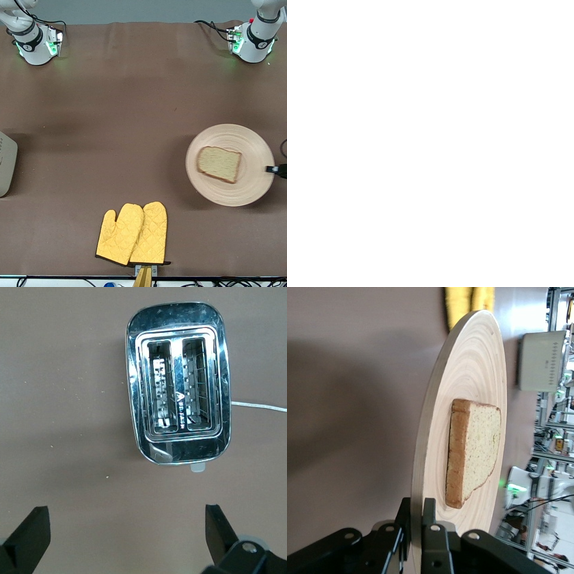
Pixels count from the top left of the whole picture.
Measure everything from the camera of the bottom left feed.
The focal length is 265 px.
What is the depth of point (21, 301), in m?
0.566
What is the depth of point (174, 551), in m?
0.628
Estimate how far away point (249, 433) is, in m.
0.588
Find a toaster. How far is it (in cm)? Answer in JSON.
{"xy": [179, 382], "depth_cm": 40.2}
